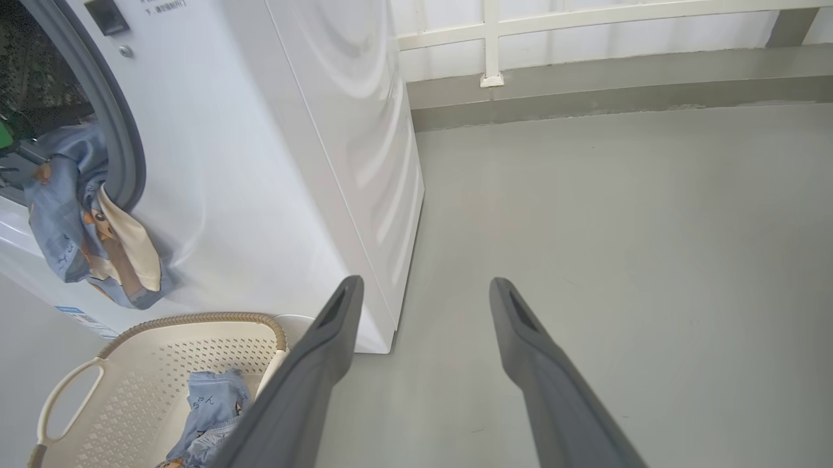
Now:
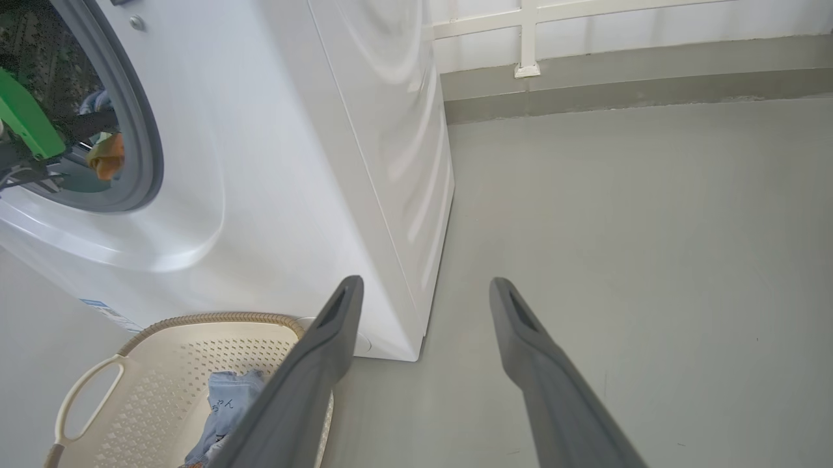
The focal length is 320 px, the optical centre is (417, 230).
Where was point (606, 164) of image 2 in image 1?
[563, 168]
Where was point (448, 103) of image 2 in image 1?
[415, 111]
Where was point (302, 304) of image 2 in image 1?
[279, 302]
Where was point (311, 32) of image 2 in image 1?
[282, 60]
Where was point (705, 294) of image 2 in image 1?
[645, 283]
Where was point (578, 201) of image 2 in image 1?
[538, 203]
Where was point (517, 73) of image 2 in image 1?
[482, 82]
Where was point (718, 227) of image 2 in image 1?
[659, 223]
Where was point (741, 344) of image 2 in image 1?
[675, 326]
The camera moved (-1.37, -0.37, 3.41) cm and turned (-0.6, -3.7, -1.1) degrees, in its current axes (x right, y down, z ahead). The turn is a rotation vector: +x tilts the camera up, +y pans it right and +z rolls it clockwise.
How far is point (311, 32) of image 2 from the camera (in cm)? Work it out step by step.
Match in image 1: (282, 60)
Lens distortion: small
Corrected for the turn = (282, 60) rotated by (0.6, 3.7, 1.1) degrees = (308, 58)
Parallax in y = 58 - 32 = 26 px
Pixels from centre = 58 - 230 = -172 px
Depth = (focal length * move down - pixels from centre * move ahead) / parallax = (320 * (-0.37) - (-172) * 3.41) / 26 = (-118.4 - (-586.52)) / 26 = 468.12 / 26 = 18.0 cm
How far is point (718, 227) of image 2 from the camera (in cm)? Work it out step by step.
Match in image 1: (659, 223)
Lens distortion: too large to triangulate
Depth: about 45.6 cm
